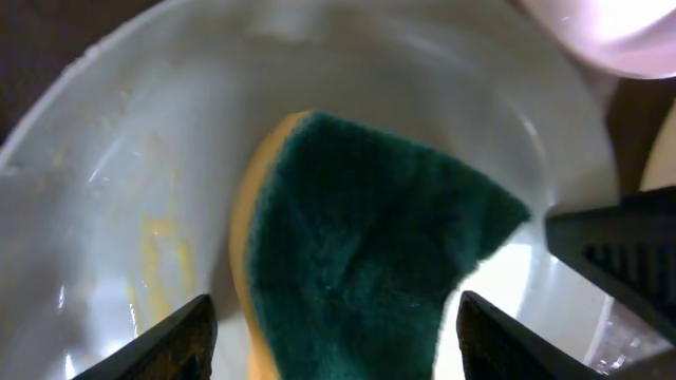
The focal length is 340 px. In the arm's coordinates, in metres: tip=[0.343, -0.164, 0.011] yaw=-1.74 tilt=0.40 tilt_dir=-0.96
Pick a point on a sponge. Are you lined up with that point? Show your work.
Sponge: at (370, 221)
Going straight down, the gripper lands at: (335, 312)
Gap right in the picture ≈ 0.002 m
Gap up in the picture ≈ 0.031 m
Picture right, in the arm's axes = (cos(yaw), sin(yaw)) = (cos(-1.74), sin(-1.74)) = (-0.168, -0.986)
Picture up, in the arm's axes = (-sin(yaw), cos(yaw)) = (0.986, -0.168)
Move = gap right × picture right + gap up × picture up = 0.002 × (-0.168, -0.986) + 0.031 × (0.986, -0.168) = (0.030, -0.007) m
New position = tip + move = (0.343, -0.164) + (0.030, -0.007) = (0.373, -0.171) m
Distance to move = √(0.030² + (-0.007)²) = 0.031 m
Lined up (within 0.02 m)? 0.031 ≥ 0.02, so no
